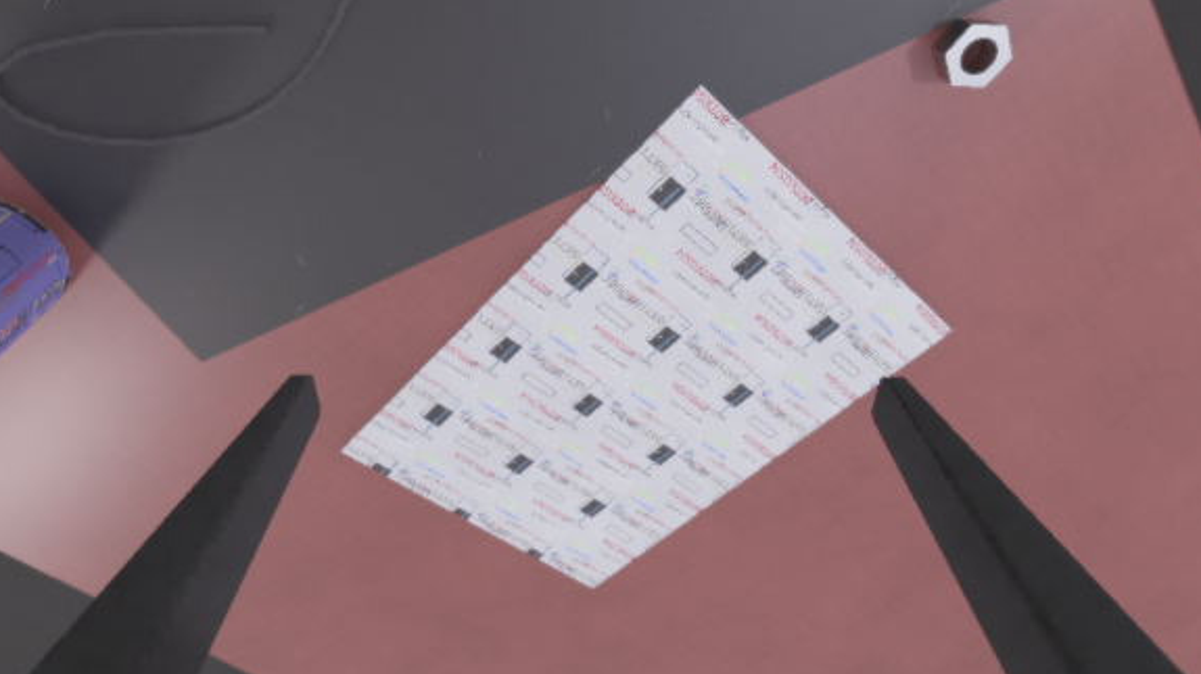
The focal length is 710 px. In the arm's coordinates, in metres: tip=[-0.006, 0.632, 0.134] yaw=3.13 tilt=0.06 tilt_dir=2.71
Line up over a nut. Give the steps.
Nut: at (982, 61)
Spot straight below the gripper: (558, 72)
Gap right in the image ≈ 0.188 m
Gap up in the image ≈ 0.002 m
Image right, in the arm's axes = (cos(yaw), sin(yaw)) = (cos(3.13), sin(3.13)) = (-1.000, 0.012)
Image up, in the arm's axes = (-sin(yaw), cos(yaw)) = (-0.012, -1.000)
Move = gap right · image right + gap up · image up = 0.188 · (-1.000, 0.012) + 0.002 · (-0.012, -1.000) = (-0.188, 0.000) m
Target = tip + move = (-0.006, 0.632) + (-0.188, 0.000) = (-0.194, 0.632) m
Distance to move = √((-0.188)² + 0.000²) = 0.188 m
Lined up before moving (within 0.02 m)? 0.188 ≥ 0.02, so no
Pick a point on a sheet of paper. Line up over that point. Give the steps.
Sheet of paper: at (650, 353)
Spot straight below the gripper: (558, 72)
Gap right in the image ≈ 0.049 m
Gap up in the image ≈ -0.159 m
Image right, in the arm's axes = (cos(yaw), sin(yaw)) = (cos(3.13), sin(3.13)) = (-1.000, 0.012)
Image up, in the arm's axes = (-sin(yaw), cos(yaw)) = (-0.012, -1.000)
Move = gap right · image right + gap up · image up = 0.049 · (-1.000, 0.012) + (-0.159) · (-0.012, -1.000) = (-0.047, 0.160) m
Target = tip + move = (-0.006, 0.632) + (-0.047, 0.160) = (-0.053, 0.792) m
Distance to move = √((-0.047)² + 0.160²) = 0.167 m
Lined up before moving (within 0.02 m)? 0.167 ≥ 0.02, so no
